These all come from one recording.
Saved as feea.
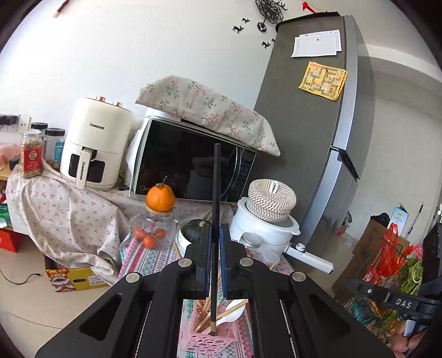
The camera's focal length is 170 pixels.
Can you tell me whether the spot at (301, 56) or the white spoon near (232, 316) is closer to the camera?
Comparing how far the spot at (301, 56) and the white spoon near (232, 316) are from the camera, the nearer is the white spoon near (232, 316).
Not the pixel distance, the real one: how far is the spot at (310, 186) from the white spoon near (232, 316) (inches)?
Straight-line distance, the spot at (310, 186) to the white spoon near (232, 316): 25.1 inches.
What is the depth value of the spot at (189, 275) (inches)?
From where the picture was taken, the spot at (189, 275) is about 2.9 inches away.
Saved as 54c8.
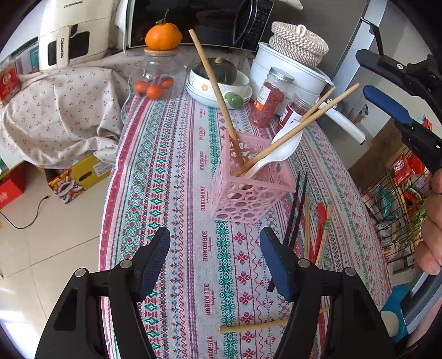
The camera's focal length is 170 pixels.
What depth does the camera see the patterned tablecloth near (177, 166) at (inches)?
The distance from the camera to the patterned tablecloth near (177, 166) is 10.7 inches.
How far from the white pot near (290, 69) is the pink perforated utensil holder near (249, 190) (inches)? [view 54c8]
A string stretched from the pink perforated utensil holder near (249, 190) to the white pot near (290, 69) would measure 14.0 inches.
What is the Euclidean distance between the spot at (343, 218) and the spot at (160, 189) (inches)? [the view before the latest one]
The direct distance between the spot at (343, 218) and the spot at (160, 189) works out to 57.5 inches.
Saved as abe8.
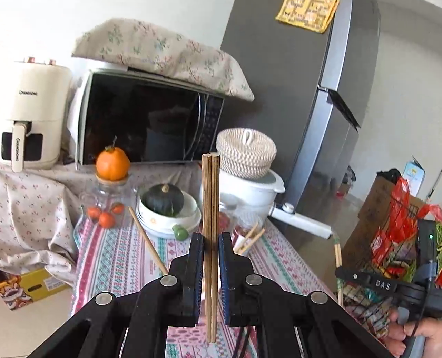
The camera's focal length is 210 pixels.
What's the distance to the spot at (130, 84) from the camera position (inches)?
Relative to the camera, the spot at (130, 84) sits at a depth of 18.6 inches.
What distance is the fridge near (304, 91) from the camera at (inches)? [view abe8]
From the lens, the fridge near (304, 91) is about 27.2 inches away.
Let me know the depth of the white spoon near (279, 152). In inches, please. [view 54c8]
Looking through the camera, the white spoon near (279, 152) is about 7.2 inches away.
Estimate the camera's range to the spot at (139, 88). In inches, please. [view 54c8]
Relative to the camera, the spot at (139, 88) sits at a depth of 13.4 inches.
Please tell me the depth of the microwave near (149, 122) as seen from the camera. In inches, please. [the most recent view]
In camera coordinates, the microwave near (149, 122) has a depth of 22.5 inches.
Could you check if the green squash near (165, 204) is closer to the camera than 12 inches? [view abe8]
No
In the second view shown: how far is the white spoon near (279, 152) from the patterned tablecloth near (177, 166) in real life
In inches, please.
The distance of the patterned tablecloth near (177, 166) from the white spoon near (279, 152) is about 6.4 inches.
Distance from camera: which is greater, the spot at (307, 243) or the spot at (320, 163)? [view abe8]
From the camera's viewpoint, the farther of the spot at (307, 243) and the spot at (320, 163) is the spot at (307, 243).
